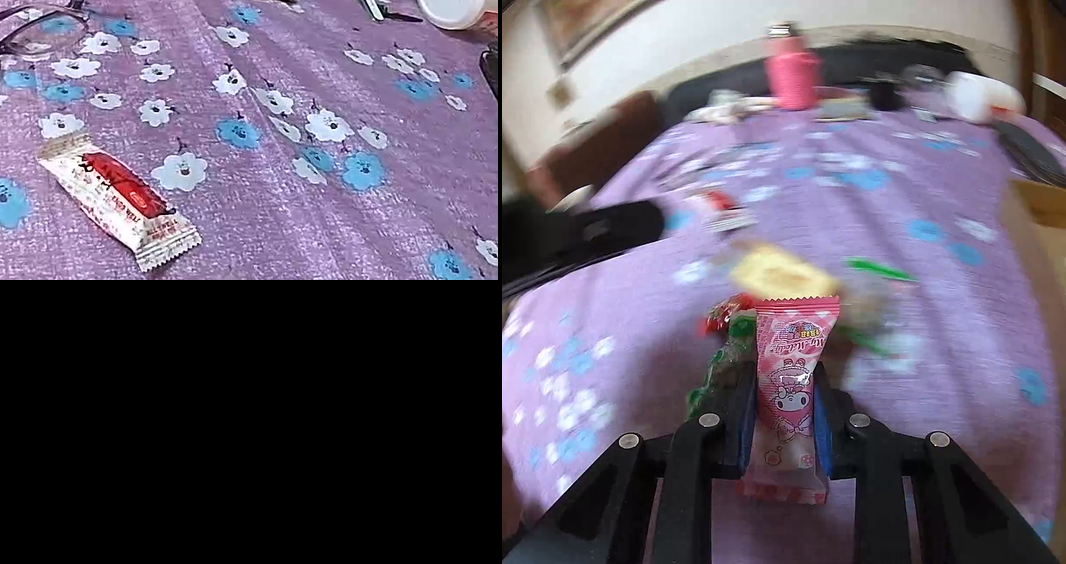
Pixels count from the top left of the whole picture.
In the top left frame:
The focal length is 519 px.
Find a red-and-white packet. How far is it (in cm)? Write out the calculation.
Location: (118, 201)
Edge pixels: (94, 223), (139, 177)
Apparent span = √((139 − 94)² + (223 − 177)²) = 64 px
Real span ≈ 2.7 cm
Distance = focal length × real span ÷ apparent span = 519 × 2.7 ÷ 64 = 21.9 cm
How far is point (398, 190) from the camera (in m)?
0.282
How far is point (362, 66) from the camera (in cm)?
37.0
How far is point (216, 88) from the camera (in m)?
0.296
